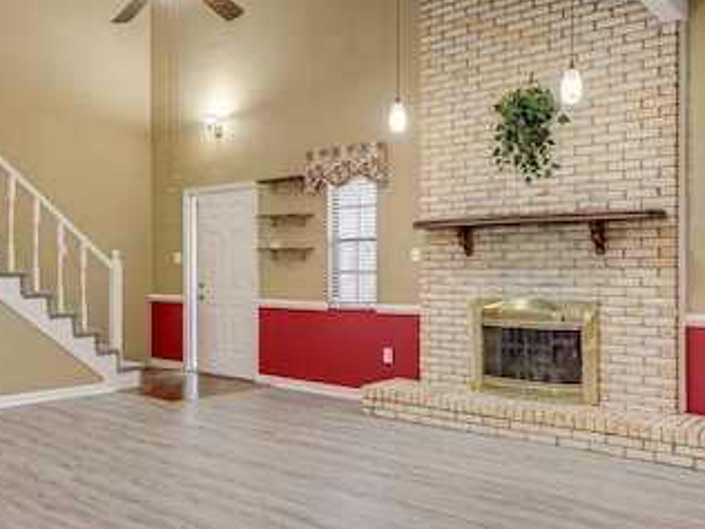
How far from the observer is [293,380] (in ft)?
24.7

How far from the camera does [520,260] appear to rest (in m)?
6.00

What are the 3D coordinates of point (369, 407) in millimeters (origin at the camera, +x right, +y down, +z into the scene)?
(131, 1190, 6290)

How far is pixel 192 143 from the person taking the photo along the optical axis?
28.0 ft

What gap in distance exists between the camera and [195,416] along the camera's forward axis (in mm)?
6187

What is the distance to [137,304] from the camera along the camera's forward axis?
894cm

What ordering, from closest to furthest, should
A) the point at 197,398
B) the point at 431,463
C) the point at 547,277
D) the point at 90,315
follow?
the point at 431,463, the point at 547,277, the point at 197,398, the point at 90,315

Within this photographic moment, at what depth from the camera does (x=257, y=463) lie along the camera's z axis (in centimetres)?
481

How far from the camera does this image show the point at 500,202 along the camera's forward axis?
240 inches

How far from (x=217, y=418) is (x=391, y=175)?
2.62 meters

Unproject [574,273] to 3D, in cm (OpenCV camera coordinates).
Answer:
(167, 6, 573)

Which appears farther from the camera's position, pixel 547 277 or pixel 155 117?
pixel 155 117

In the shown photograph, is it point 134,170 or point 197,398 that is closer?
point 197,398

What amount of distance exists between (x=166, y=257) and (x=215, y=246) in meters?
0.89

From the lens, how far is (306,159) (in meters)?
7.32

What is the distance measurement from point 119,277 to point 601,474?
4.99 metres

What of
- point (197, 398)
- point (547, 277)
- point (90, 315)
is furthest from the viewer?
point (90, 315)

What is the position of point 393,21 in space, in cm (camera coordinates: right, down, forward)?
(37, -221, 673)

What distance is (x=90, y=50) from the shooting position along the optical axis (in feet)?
27.6

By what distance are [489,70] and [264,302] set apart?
3272 mm

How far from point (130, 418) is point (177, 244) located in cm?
304

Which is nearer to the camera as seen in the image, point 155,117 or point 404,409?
point 404,409

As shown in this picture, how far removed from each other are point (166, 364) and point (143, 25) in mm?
4108
